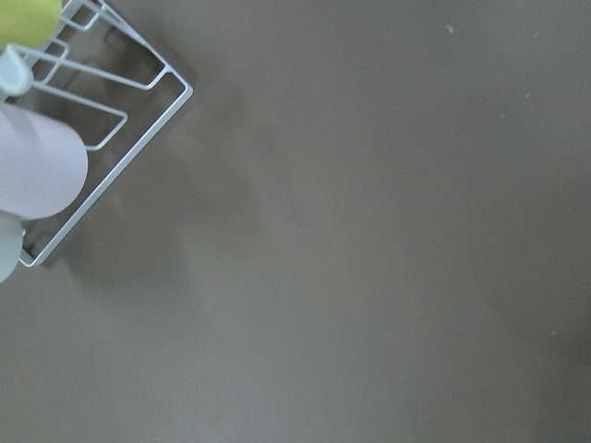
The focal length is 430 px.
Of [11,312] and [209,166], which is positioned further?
[11,312]

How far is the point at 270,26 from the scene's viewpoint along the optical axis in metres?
0.368

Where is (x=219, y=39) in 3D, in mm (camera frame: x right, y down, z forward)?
(-66, -161, 373)

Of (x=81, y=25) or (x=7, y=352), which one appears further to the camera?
(x=7, y=352)

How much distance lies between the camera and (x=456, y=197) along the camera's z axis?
0.366 meters

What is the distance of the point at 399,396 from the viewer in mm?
386

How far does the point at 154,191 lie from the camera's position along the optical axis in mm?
391

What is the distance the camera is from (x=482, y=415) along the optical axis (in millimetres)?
380

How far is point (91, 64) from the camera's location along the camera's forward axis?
379 millimetres

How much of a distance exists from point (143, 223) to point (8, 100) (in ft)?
0.546

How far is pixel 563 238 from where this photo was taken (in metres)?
0.360

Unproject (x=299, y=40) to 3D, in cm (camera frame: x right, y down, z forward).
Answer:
(0.3, -15.7, 36.7)

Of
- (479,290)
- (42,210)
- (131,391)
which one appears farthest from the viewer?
(131,391)

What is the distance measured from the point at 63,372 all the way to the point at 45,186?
0.221m

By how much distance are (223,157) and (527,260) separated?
0.277 meters

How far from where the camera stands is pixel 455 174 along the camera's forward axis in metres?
0.364

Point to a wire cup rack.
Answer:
[102, 119]

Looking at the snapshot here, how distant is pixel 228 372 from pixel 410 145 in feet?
0.862
